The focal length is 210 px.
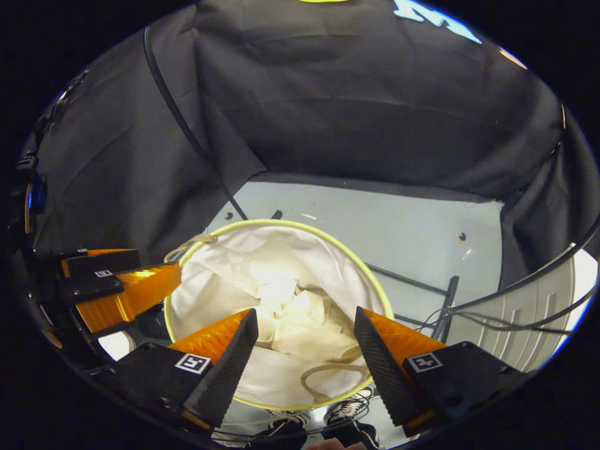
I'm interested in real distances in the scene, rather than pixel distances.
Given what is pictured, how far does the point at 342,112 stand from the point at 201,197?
0.76 metres

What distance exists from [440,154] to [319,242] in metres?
0.81

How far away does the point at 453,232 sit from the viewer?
740mm

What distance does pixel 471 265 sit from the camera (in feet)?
2.03

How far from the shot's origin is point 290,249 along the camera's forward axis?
1.261 ft

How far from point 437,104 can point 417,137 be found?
205 millimetres

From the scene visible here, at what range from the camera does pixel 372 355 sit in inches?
3.64

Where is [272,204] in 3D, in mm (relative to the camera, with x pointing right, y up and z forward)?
(-131, 111, 952)

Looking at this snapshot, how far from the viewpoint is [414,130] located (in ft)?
2.10

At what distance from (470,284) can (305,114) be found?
3.503 ft

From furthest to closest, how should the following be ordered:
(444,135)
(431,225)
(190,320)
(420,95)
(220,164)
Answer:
1. (220,164)
2. (431,225)
3. (444,135)
4. (420,95)
5. (190,320)

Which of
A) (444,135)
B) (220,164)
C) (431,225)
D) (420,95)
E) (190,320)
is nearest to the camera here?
(190,320)

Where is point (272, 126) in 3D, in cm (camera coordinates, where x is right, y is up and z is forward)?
(-12.6, 50.5, 79.7)

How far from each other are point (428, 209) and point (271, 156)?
84.3cm

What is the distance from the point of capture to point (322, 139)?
81.6 centimetres

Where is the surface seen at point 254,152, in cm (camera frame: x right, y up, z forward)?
(-23.5, 42.1, 94.9)

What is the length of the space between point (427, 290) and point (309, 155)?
2.805ft

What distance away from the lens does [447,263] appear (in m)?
0.66

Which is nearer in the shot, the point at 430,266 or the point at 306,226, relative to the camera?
the point at 306,226

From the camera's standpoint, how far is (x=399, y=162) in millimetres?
813

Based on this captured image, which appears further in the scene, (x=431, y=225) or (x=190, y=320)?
(x=431, y=225)

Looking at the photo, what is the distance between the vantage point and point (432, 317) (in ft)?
1.77

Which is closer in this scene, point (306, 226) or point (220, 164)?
point (306, 226)
